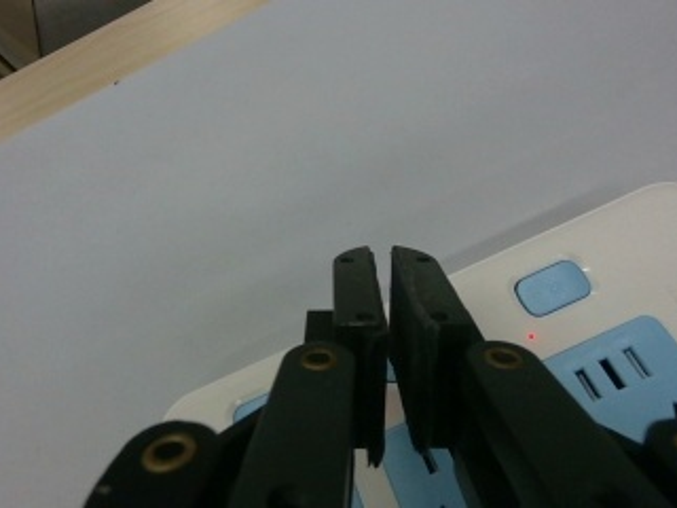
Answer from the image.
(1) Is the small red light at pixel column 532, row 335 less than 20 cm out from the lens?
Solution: Yes
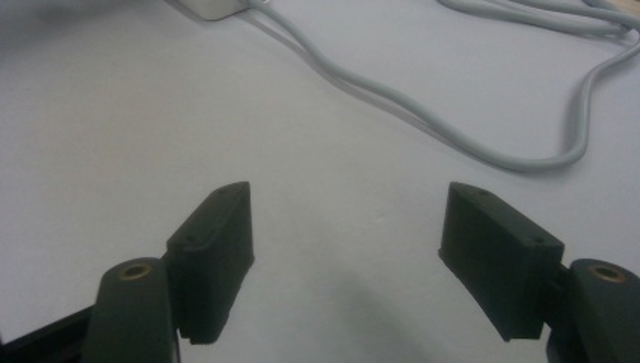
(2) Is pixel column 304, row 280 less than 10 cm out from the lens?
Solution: No
